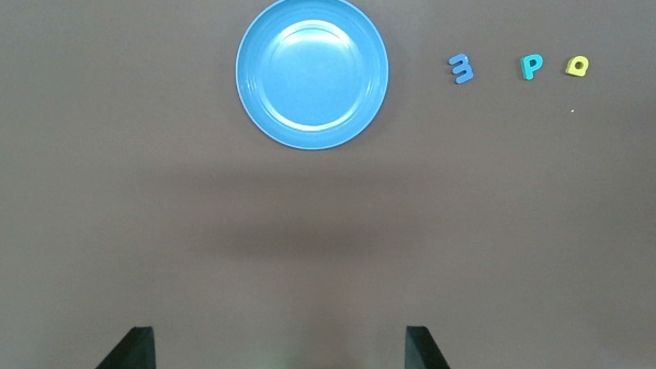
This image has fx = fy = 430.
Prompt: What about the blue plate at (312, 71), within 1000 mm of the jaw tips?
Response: yes

